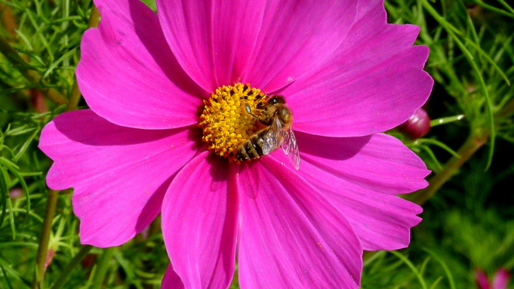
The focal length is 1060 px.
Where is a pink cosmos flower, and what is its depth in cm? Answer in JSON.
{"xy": [219, 105], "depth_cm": 22.3}
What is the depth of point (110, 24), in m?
0.198
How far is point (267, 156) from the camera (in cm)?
22.6
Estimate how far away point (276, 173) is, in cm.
22.2
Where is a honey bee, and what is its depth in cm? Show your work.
Pixel: (272, 133)
Edges: (258, 158), (284, 98)
Size in the image = sqrt((284 - 258)^2 + (158 - 98)^2) = 65 px
Real size: about 1.3 cm
Distance = focal length * real size / size in the image = 1060 * 1.3 / 65 = 21.2 cm
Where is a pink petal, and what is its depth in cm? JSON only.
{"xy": [292, 244], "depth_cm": 21.2}
